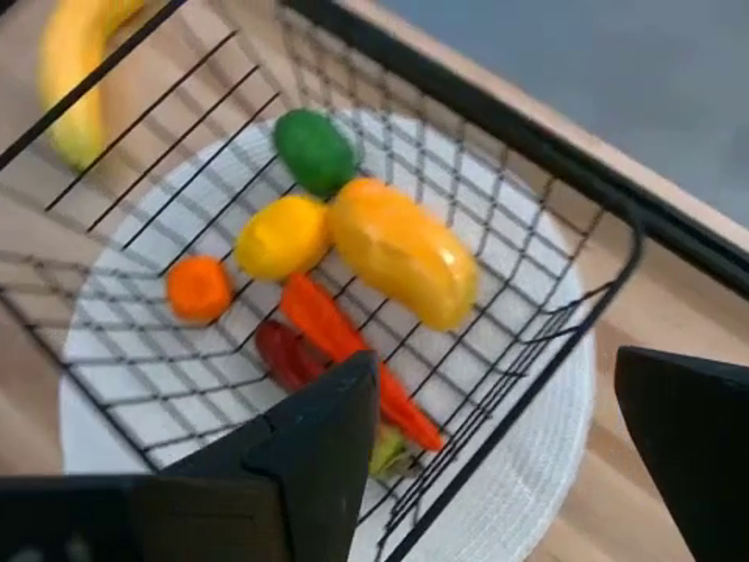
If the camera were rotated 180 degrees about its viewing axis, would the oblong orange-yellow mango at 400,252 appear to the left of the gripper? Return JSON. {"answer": "no"}
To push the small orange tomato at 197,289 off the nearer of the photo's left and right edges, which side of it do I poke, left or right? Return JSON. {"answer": "right"}
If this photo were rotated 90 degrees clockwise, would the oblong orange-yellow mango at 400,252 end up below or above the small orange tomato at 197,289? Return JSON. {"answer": "below"}
